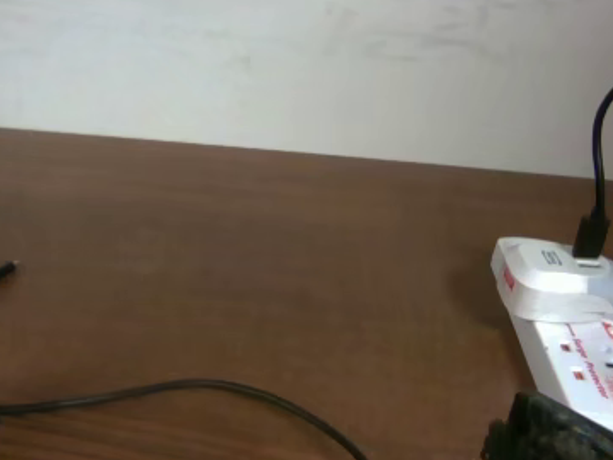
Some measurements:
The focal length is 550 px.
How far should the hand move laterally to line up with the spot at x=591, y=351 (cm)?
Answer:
Right 20.1 centimetres
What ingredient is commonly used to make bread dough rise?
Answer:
Yeast
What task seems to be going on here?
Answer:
Plugging in or handling cables
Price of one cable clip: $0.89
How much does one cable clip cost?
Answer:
$0.89
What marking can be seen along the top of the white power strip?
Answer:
Red printed lettering
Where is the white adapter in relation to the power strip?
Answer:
The white adapter is on top of the far end of the power strip.
